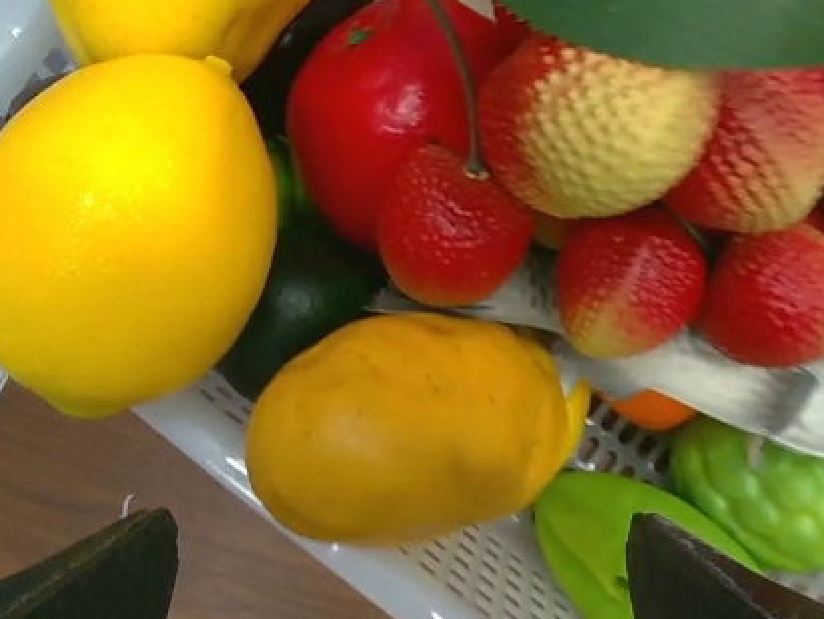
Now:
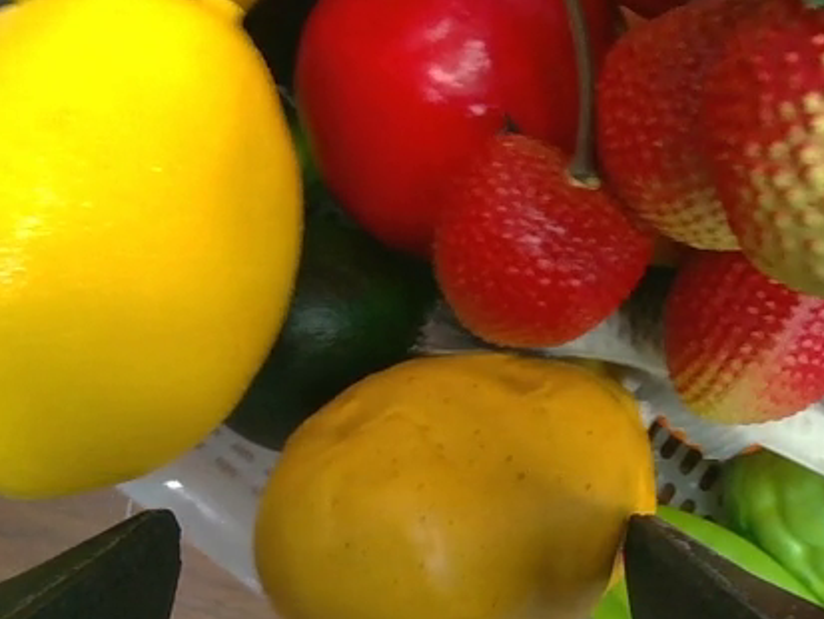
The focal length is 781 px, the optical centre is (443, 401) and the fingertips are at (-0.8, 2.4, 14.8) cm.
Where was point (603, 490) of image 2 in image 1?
[502, 402]
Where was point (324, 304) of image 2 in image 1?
[303, 282]
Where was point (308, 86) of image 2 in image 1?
[295, 129]
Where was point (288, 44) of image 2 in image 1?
[285, 101]
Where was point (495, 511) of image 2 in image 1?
[418, 414]
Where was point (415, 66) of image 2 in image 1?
[366, 105]
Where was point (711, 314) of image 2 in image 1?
[576, 269]
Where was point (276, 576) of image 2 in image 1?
[256, 464]
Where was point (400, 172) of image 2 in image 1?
[359, 184]
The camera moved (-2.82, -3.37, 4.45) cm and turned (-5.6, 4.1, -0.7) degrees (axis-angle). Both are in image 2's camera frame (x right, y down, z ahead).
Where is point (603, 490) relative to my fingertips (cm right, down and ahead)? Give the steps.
Match in image 1: (502, 402)
Lens distortion: small
With the camera's turn undone = (502, 402) rotated by (5.6, -4.1, 0.7) degrees = (447, 326)
Disparity in y = 326 - 490 = -164 px
Pixels from centre = 326 - 401 = -75 px
Depth = (focal length * move down - pixels from centre * move ahead) / disparity = (781 * (-3.37) - (-75) * 4.45) / (-164) = (-2631.97 - (-333.75)) / (-164) = -2298.22 / (-164) = 14.0 cm
Right of the camera = (x - centre x) * depth / focal length = (603 - 443) * 14.0 / 781 = 2.9 cm
Down from the camera = (y - centre y) * depth / focal length = (490 - 401) * 14.0 / 781 = 1.6 cm
From the fingertips = (right, down, depth) - fingertips = (2.9, 1.6, 14.0) - (-0.8, 2.4, 14.8) = (3.7, -0.8, -0.8) cm
Between the fingers? maybe
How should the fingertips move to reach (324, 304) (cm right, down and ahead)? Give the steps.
Match in image 1: (303, 282)
Lens distortion: small
With the camera's turn undone = (303, 282) rotated by (5.6, -4.1, 0.7) degrees = (243, 198)
Disparity in y = 198 - 304 = -106 px
Pixels from centre = 198 - 401 = -203 px
Depth = (focal length * move down - pixels from centre * move ahead) / disparity = (781 * (-3.37) - (-203) * 4.45) / (-106) = (-2631.97 - (-903.35)) / (-106) = -1728.62 / (-106) = 16.3 cm
Right of the camera = (x - centre x) * depth / focal length = (324 - 443) * 16.3 / 781 = -2.5 cm
Down from the camera = (y - centre y) * depth / focal length = (304 - 401) * 16.3 / 781 = -2.0 cm
From the fingertips = (right, down, depth) - fingertips = (-2.5, -2.0, 16.3) - (-0.8, 2.4, 14.8) = (-1.7, -4.4, 1.5) cm
Between the fingers? no
